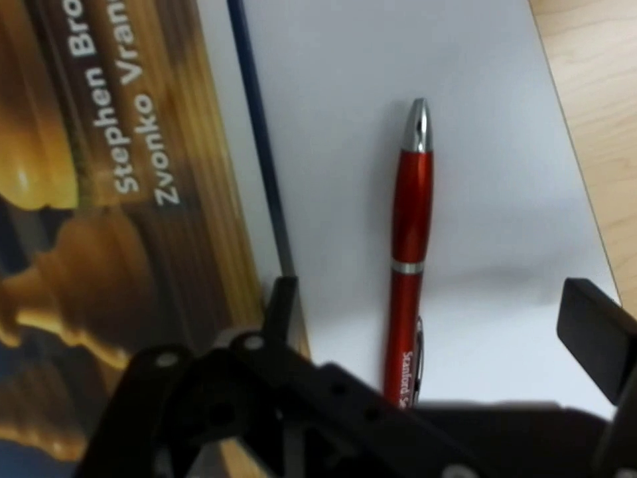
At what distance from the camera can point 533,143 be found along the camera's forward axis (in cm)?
15.3

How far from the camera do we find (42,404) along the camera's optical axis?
18.0 cm

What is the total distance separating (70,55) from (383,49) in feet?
0.289

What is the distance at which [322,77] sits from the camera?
0.514 ft

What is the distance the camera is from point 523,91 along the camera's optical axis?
0.148 meters

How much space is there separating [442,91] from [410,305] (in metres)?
0.074

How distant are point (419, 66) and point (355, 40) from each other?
2.1cm

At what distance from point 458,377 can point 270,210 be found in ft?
0.328

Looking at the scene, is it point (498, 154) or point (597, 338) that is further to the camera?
point (498, 154)

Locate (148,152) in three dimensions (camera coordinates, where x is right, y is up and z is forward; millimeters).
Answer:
(-47, 24, 137)

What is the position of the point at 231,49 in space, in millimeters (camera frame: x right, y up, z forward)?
(-27, 59, 153)

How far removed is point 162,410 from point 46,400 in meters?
0.114

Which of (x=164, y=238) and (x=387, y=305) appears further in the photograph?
(x=387, y=305)

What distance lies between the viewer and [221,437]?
11.9 centimetres

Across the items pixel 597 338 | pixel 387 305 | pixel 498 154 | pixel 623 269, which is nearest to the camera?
pixel 597 338

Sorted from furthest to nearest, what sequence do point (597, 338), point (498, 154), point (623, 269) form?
point (623, 269), point (498, 154), point (597, 338)

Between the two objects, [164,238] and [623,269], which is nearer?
[164,238]

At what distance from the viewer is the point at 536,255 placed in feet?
0.549

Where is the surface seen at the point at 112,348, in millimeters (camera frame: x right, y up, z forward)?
(-69, -37, 166)

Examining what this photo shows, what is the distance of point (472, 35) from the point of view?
0.144 meters

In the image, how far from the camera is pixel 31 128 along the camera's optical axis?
13.8 centimetres

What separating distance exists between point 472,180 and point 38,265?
14.2 centimetres

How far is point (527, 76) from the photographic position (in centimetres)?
14.6
